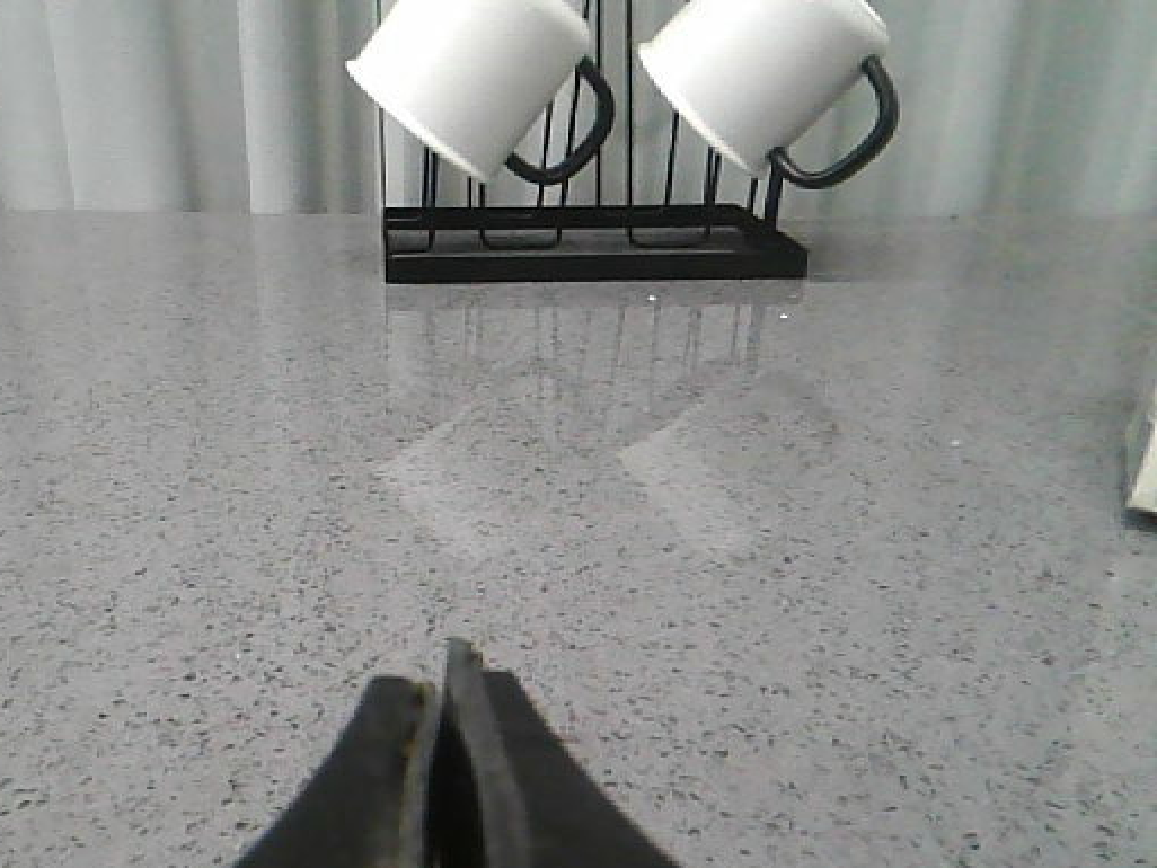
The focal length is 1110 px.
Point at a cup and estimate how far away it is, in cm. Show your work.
Position in the image: (747, 68)
Endpoints: (661, 93), (894, 93)
Size in pixels = 894 - 661 = 233 px
Real size ≈ 11.0 cm
Depth = focal length · real size / size in pixels = 1110 · 11.0 / 233 = 52.4 cm
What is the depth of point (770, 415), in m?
0.42
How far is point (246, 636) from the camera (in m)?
0.28
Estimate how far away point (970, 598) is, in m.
0.30
